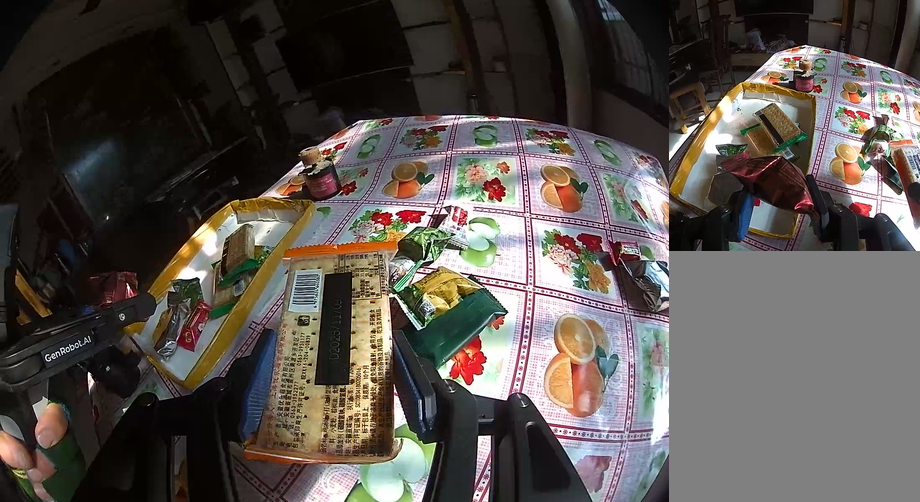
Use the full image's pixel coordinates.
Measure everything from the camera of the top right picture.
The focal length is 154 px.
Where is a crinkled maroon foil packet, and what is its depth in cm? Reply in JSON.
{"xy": [778, 183], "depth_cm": 9.5}
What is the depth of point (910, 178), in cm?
12.6
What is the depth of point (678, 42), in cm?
218.5
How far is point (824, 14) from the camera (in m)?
1.61
